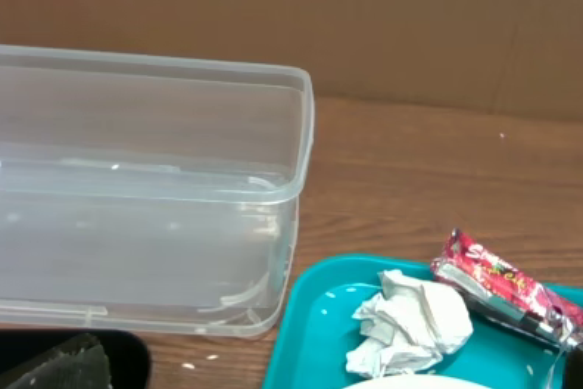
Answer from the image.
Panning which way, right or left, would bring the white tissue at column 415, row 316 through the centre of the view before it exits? right
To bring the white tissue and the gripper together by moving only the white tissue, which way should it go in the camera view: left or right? left
